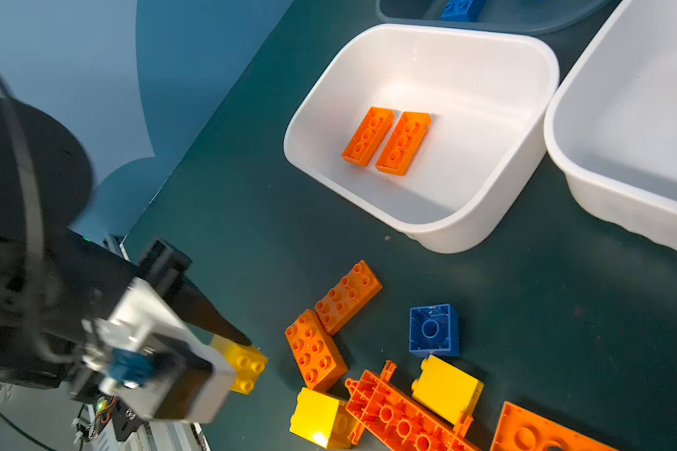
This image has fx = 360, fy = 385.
If a scanner moves across this frame left to right, which of the orange brick at (321,364) or the blue brick at (432,321) gets scanned earlier? the orange brick
Suppose someone mistakenly exchanged the positions of the orange brick at (321,364) and the blue brick at (432,321). Would the orange brick at (321,364) end up on the left or right of the blue brick at (432,321) from this camera's view? right
